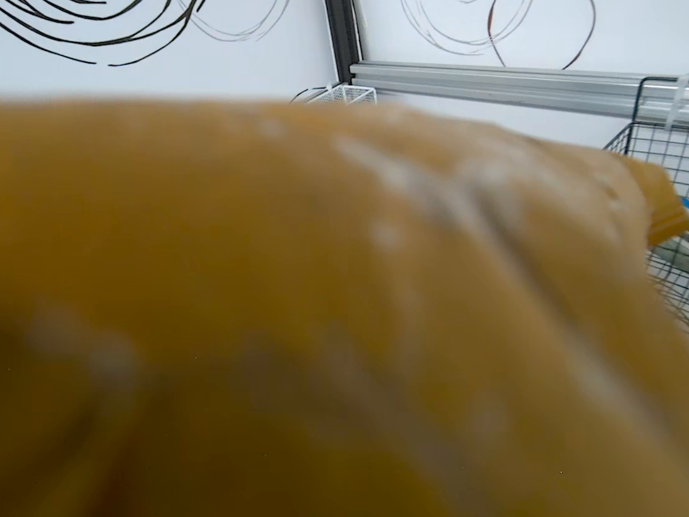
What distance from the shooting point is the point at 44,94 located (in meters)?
0.439

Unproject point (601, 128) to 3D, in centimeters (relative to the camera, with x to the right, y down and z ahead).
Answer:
(29.3, -14.1, 49.4)

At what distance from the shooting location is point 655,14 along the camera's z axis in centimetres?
40.4

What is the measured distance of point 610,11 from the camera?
42.8 cm

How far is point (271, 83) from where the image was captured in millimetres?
623

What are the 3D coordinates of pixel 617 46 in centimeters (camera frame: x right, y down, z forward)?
(27.8, -20.4, 43.9)

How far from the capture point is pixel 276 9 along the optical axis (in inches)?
23.09

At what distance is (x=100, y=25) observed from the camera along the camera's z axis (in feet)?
1.485

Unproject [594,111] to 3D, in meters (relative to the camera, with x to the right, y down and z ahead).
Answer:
(0.270, -0.150, 0.467)

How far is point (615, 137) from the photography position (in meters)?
0.481

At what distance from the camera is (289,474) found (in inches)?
3.44

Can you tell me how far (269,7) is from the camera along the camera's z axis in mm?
578
